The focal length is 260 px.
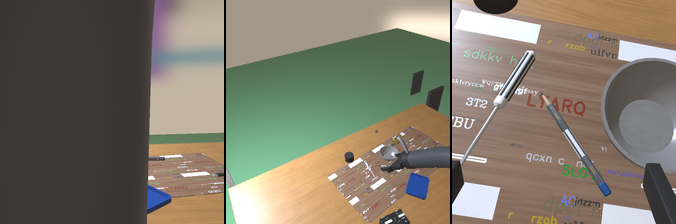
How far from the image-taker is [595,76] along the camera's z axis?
0.871 ft

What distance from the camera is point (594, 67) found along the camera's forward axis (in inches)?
10.62

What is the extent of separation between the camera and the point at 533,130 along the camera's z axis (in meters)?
0.24

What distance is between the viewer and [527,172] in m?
0.23

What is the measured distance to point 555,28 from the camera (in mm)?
285

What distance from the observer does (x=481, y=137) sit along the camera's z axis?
0.776 feet

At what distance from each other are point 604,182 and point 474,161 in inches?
4.43

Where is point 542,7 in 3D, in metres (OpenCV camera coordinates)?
(-0.023, -0.116, 0.297)

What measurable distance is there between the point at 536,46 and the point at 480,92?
0.07 meters

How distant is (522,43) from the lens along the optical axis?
27.6 centimetres

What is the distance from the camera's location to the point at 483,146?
23.3 cm

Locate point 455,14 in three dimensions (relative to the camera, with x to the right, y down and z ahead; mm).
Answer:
(-112, -101, 284)

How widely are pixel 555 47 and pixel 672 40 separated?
0.13m

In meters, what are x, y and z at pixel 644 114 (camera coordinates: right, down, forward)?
(0.078, 0.002, 0.249)

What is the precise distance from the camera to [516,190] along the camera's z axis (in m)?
0.22
